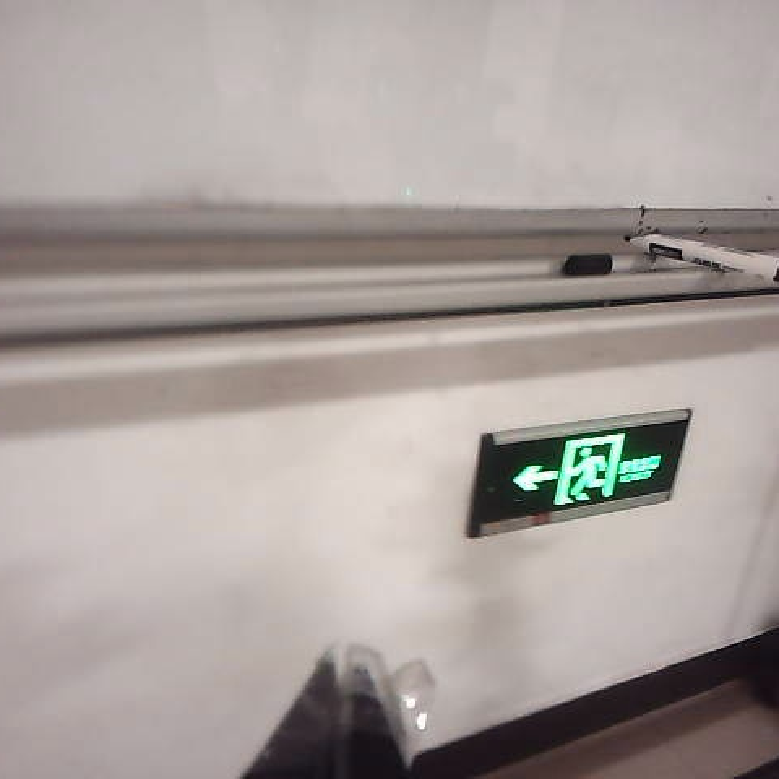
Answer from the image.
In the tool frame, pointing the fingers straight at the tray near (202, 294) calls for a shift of 107 mm left and 69 mm down.
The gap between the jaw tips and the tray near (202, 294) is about 335 mm.
